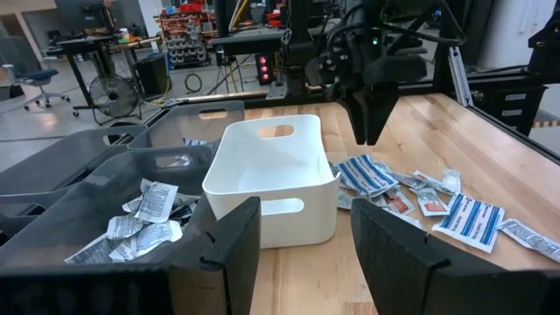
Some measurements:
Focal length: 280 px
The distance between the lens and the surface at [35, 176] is 39.5 centimeters.
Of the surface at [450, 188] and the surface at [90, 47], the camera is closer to the surface at [450, 188].
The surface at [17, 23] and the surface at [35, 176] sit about 453.7 centimeters from each other.
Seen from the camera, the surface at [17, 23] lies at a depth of 344.9 centimeters.
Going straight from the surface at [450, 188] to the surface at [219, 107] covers 40.5 centimeters.
